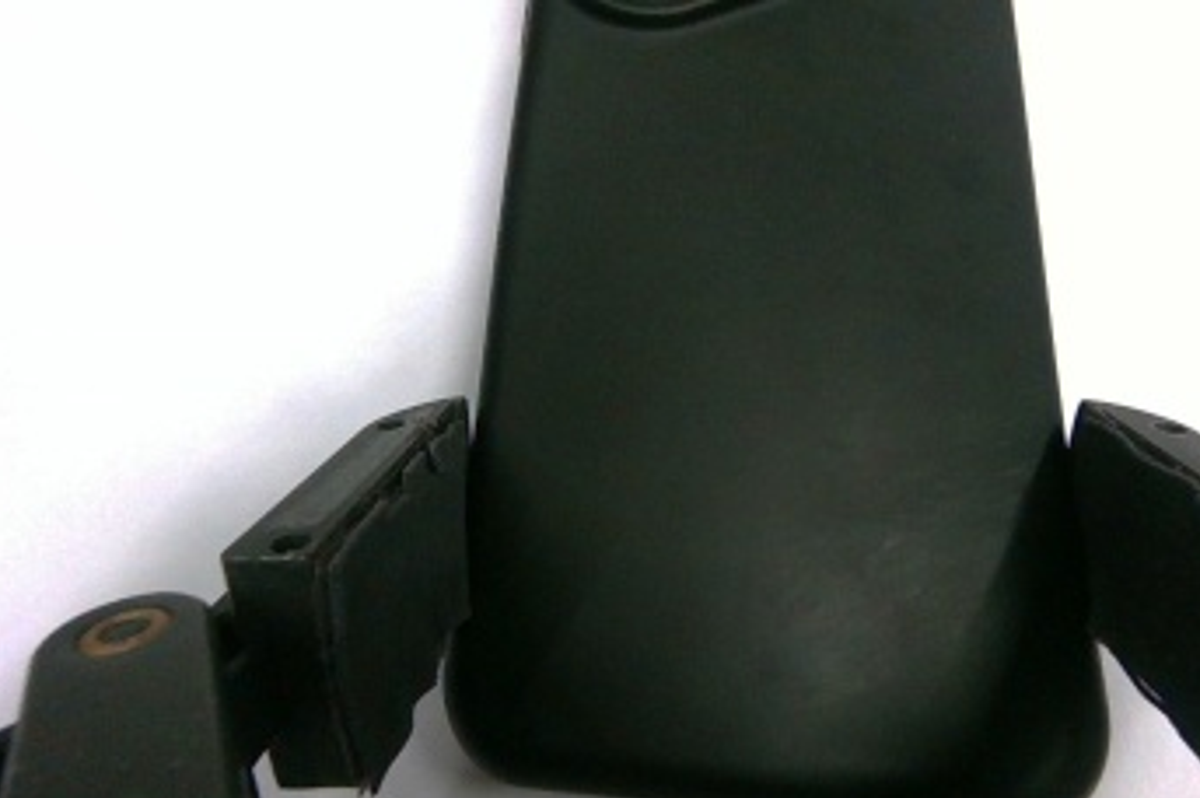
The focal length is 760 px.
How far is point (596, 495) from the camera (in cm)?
8.3
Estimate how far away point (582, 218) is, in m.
0.09
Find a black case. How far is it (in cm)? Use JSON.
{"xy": [774, 631], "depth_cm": 7.9}
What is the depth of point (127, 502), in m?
0.11
